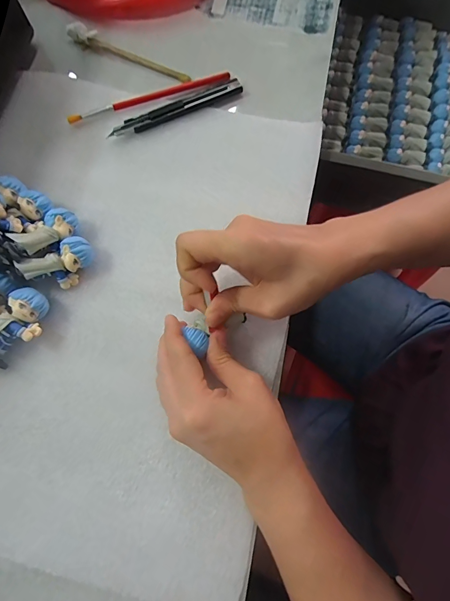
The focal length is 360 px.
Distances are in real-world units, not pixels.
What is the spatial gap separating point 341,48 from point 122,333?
2.147ft

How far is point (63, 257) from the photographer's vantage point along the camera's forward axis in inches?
11.30

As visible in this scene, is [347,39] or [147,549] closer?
[147,549]

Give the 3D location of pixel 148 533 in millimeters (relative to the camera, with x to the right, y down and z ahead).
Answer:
(-53, 162, 249)

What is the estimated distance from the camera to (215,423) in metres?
0.211

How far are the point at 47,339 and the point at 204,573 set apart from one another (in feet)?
0.676

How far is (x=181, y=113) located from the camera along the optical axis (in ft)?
1.151

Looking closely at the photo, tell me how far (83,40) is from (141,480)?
16.80 inches

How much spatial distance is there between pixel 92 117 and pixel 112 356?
232 mm

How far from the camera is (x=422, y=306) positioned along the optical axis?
0.481 m

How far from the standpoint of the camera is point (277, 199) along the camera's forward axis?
0.323 m

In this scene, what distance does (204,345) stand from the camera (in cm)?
25.5

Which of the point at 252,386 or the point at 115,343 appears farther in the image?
the point at 115,343

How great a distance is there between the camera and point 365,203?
0.573 metres

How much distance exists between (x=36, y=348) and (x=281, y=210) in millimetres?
235

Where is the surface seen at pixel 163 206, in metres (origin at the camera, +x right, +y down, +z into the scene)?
(-0.056, -0.086, 0.327)

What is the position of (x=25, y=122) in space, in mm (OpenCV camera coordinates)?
(-191, -171, 343)

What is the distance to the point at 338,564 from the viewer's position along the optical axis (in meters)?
0.218

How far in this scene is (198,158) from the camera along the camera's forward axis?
0.341m

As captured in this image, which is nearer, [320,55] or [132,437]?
[132,437]

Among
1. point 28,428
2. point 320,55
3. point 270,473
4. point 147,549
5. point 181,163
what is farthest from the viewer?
point 320,55

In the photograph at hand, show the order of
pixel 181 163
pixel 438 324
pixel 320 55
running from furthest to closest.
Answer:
pixel 438 324, pixel 320 55, pixel 181 163

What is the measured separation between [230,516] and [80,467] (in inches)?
4.51
